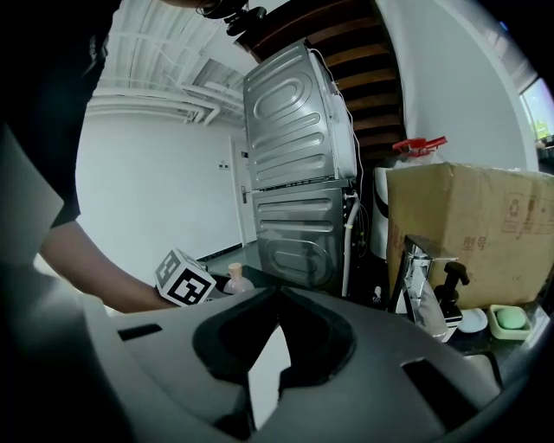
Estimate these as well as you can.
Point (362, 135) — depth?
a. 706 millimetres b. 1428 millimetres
b
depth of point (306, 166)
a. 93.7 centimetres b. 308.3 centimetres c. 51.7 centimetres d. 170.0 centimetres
c
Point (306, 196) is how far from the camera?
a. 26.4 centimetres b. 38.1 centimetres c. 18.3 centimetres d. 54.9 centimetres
d
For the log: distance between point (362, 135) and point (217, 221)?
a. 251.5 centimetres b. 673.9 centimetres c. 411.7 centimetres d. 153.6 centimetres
a
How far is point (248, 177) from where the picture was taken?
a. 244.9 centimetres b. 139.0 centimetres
a
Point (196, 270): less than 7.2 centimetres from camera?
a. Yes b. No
b
